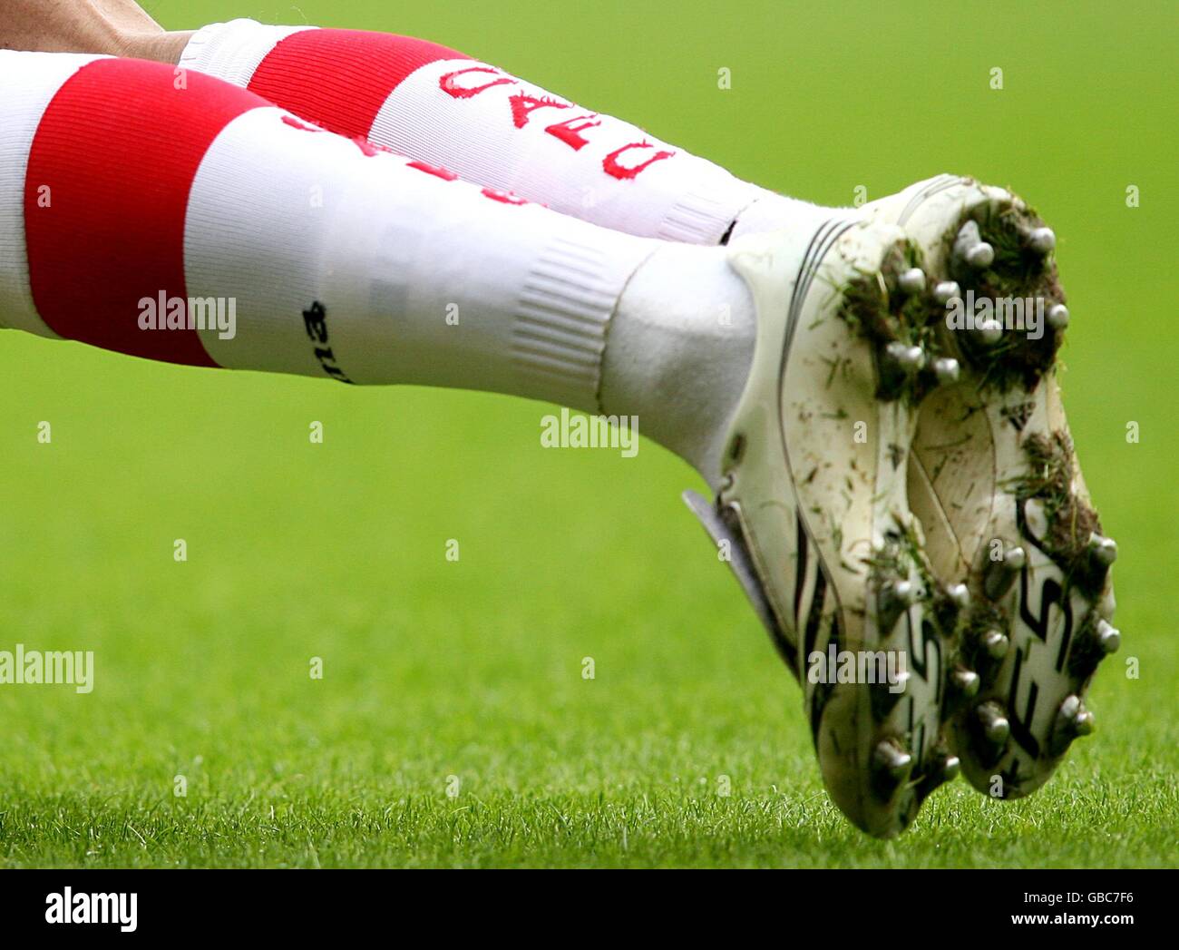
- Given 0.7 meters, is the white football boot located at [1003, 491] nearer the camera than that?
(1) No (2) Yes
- 1
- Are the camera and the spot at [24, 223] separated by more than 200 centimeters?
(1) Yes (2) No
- 2
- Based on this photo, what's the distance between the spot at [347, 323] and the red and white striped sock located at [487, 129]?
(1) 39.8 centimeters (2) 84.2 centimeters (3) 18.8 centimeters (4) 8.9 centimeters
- 3
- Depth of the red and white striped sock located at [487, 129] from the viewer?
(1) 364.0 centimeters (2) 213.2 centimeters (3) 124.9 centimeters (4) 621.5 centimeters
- 3
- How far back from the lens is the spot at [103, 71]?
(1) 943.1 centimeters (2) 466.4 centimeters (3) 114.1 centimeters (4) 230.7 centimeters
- 3
